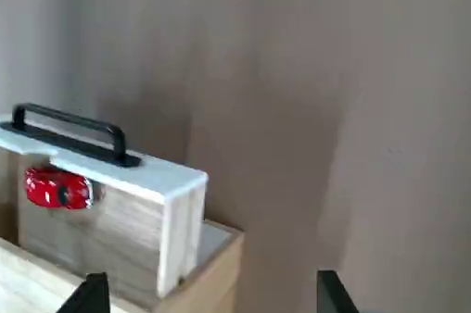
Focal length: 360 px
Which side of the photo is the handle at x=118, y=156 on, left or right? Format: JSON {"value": "left"}
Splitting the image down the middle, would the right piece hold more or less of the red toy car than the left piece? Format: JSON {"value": "less"}
